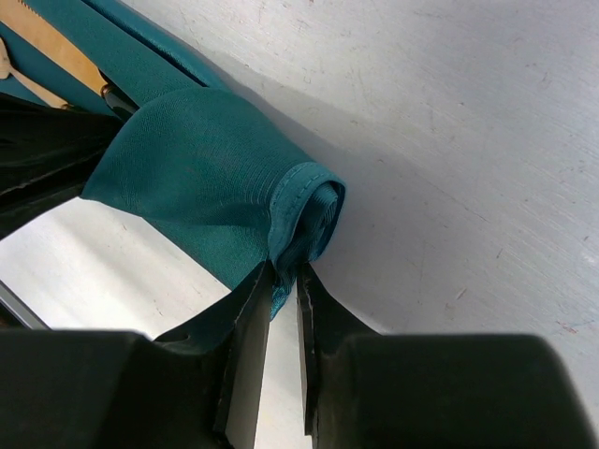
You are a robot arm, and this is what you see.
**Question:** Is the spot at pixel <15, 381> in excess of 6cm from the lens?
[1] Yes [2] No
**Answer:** 2

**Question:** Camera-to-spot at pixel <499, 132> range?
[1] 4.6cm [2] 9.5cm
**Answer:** 2

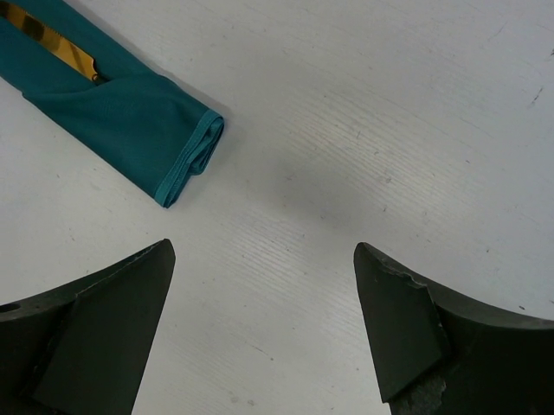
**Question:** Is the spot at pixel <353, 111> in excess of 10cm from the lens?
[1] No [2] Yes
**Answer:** 2

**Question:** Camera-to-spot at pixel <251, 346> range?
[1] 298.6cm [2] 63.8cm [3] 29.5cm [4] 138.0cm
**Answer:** 3

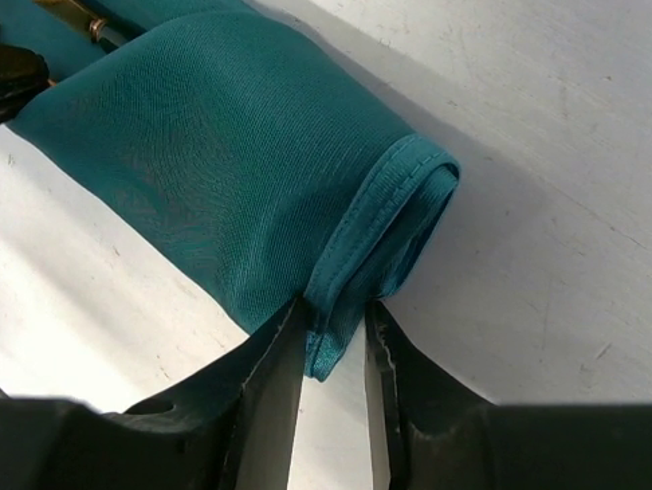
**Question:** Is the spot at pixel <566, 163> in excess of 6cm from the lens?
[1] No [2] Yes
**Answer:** 2

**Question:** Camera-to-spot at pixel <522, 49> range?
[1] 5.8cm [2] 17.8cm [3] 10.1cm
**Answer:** 3

